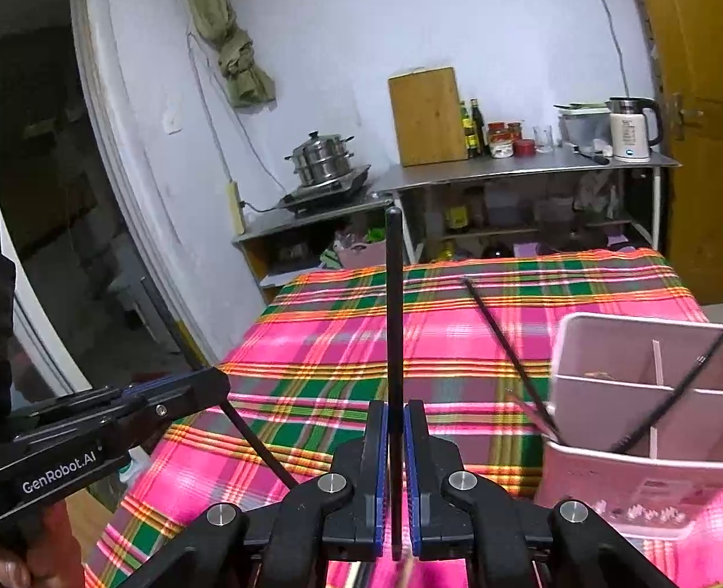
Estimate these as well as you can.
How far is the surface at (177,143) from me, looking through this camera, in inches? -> 48 inches
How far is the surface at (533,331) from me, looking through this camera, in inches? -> 16 inches
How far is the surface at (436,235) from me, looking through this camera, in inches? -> 63 inches
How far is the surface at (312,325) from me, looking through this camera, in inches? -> 23 inches
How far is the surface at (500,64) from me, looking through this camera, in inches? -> 49 inches
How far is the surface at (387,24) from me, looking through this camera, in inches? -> 51 inches
